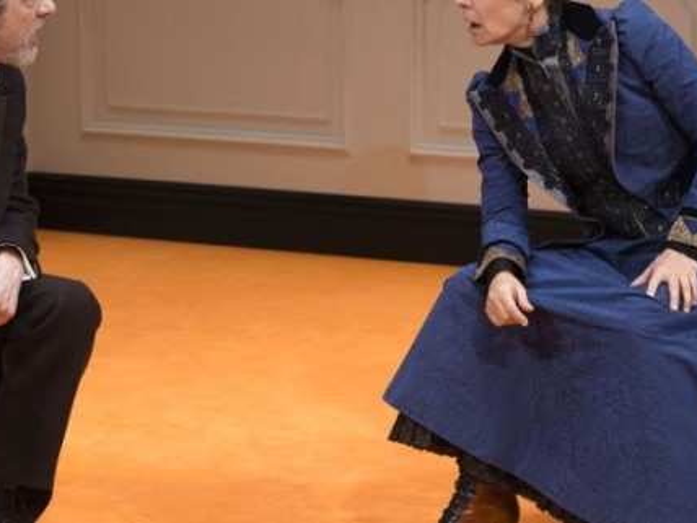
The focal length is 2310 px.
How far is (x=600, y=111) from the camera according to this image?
3.81 m

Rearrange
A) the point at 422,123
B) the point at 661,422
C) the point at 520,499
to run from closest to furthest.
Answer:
1. the point at 661,422
2. the point at 520,499
3. the point at 422,123

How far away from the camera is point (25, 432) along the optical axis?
3.67 metres

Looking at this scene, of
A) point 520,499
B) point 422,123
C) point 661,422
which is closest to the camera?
point 661,422

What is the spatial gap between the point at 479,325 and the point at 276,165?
3.97m

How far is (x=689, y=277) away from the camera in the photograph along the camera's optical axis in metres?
3.65

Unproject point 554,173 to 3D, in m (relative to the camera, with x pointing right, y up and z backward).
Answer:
(0.35, 0.15, -3.89)

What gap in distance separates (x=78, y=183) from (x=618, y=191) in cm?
434

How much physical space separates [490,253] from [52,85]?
447 cm

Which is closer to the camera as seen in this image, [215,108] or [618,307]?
[618,307]

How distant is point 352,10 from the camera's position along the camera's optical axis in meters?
7.40

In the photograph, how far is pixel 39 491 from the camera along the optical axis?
3764mm

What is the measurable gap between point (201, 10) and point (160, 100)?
366 mm

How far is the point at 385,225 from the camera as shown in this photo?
748 centimetres

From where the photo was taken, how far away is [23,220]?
150 inches

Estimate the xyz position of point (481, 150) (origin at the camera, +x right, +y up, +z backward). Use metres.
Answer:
(0.23, 0.19, -3.95)

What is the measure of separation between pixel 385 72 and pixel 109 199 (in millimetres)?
1141

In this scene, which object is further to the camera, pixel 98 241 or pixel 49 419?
pixel 98 241

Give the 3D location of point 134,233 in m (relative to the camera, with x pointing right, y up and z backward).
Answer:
(-0.73, 0.09, -7.91)

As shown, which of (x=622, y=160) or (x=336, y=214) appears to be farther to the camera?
(x=336, y=214)

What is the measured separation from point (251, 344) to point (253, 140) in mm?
1793

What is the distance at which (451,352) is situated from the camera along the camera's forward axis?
3754 mm

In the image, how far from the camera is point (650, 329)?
3572 mm
